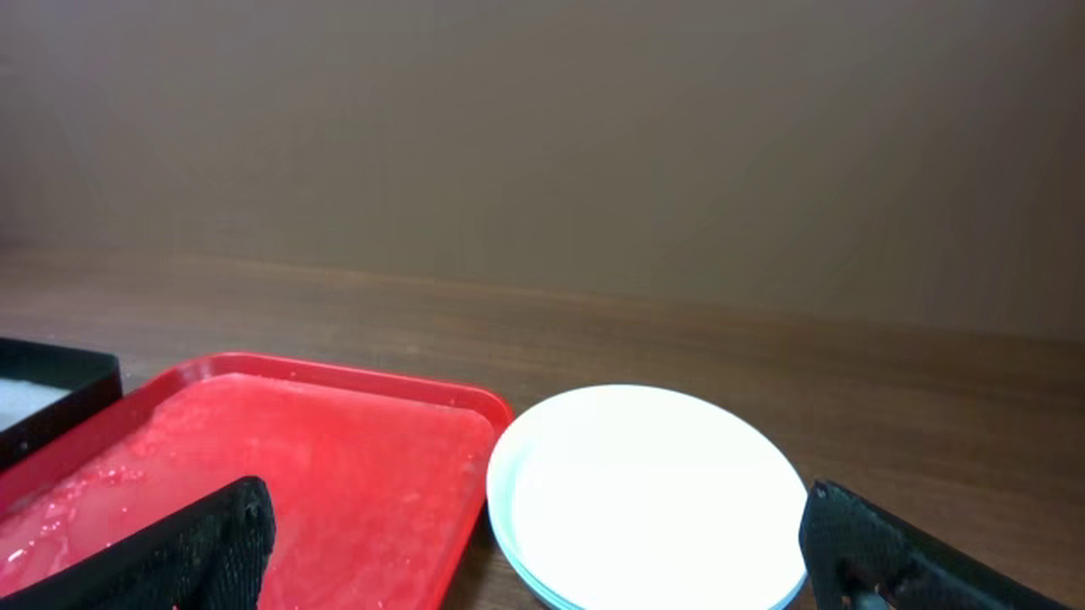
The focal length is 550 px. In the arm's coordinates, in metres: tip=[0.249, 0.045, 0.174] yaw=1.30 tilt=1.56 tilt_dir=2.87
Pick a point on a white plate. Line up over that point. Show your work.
White plate: at (646, 492)
Where the gripper would land: below the picture
Error right in the picture ≈ 0.070 m
Error up in the picture ≈ 0.195 m
Picture right, in the arm's axes = (cos(yaw), sin(yaw)) = (cos(1.30), sin(1.30)) = (0.267, 0.964)
Picture up, in the arm's axes = (-sin(yaw), cos(yaw)) = (-0.964, 0.267)
Move = error right * picture right + error up * picture up = 0.070 * (0.267, 0.964) + 0.195 * (-0.964, 0.267) = (-0.169, 0.120) m
Goal = tip + move = (0.249, 0.045) + (-0.169, 0.120) = (0.080, 0.165) m
Length of the move = sqrt((-0.169)^2 + 0.120^2) = 0.207 m
Already lined up (within 0.02 m)? 0.207 >= 0.02, so no
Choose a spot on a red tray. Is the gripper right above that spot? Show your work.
Red tray: at (416, 438)
Where the gripper would land: below the picture
Error right in the picture ≈ -0.087 m
Error up in the picture ≈ 0.245 m
Picture right, in the arm's axes = (cos(yaw), sin(yaw)) = (cos(1.30), sin(1.30)) = (0.267, 0.964)
Picture up, in the arm's axes = (-sin(yaw), cos(yaw)) = (-0.964, 0.267)
Move = error right * picture right + error up * picture up = -0.087 * (0.267, 0.964) + 0.245 * (-0.964, 0.267) = (-0.259, -0.018) m
Goal = tip + move = (0.249, 0.045) + (-0.259, -0.018) = (-0.010, 0.027) m
Length of the move = sqrt((-0.259)^2 + (-0.018)^2) = 0.260 m
Lined up (within 0.02 m)? 0.260 >= 0.02, so no
